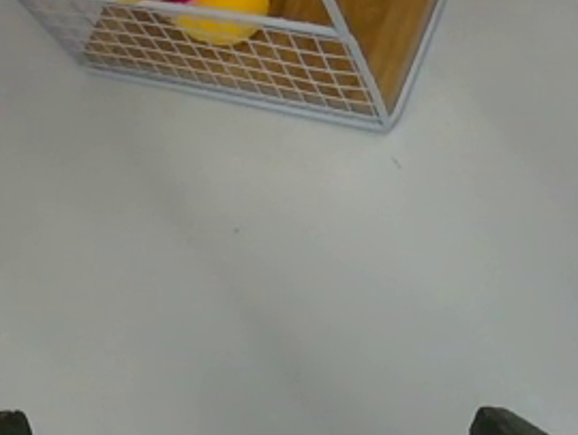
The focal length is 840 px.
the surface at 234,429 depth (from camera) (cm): 38.6
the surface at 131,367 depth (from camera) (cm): 41.7
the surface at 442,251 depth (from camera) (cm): 38.7
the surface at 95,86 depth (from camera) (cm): 49.5
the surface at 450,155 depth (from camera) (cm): 40.4
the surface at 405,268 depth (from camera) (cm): 38.9
